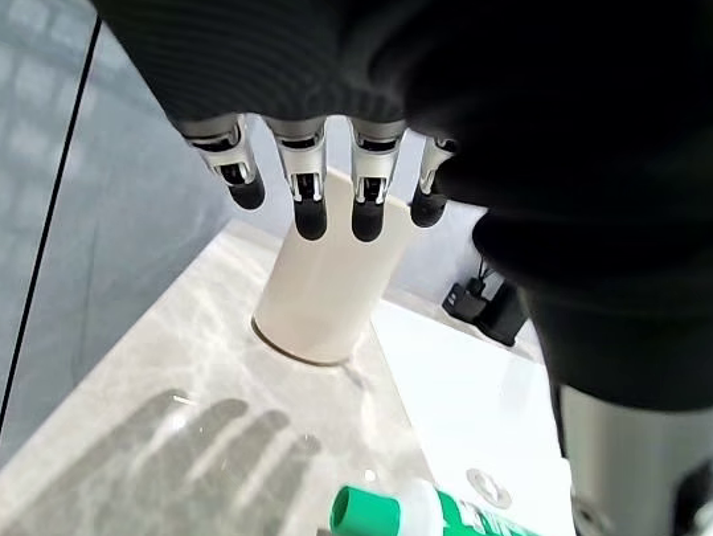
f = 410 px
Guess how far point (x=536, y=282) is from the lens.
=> I'd say 6.0 centimetres.
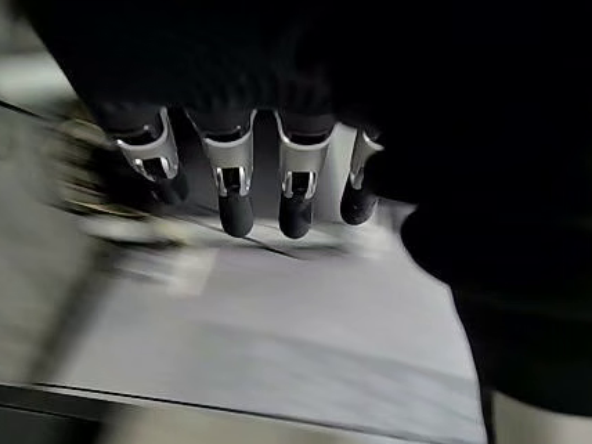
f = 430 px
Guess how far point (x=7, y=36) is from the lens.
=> I'd say 87.6 centimetres.
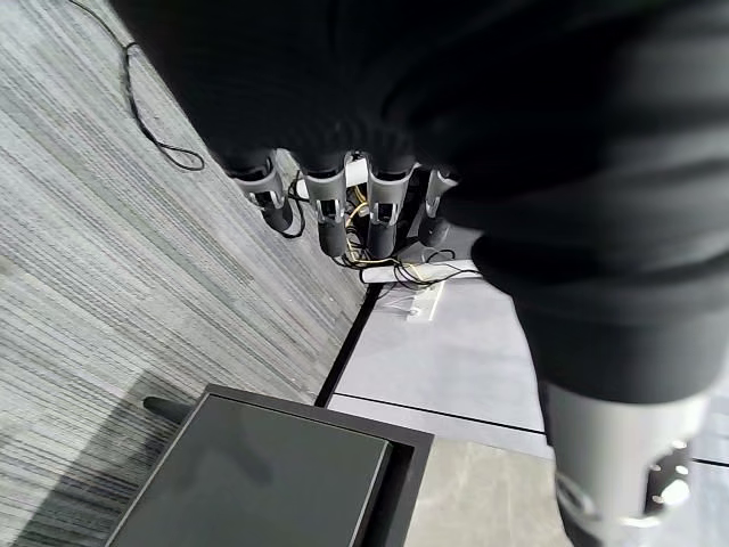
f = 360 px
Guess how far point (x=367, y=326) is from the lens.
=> I'd say 108.9 centimetres.
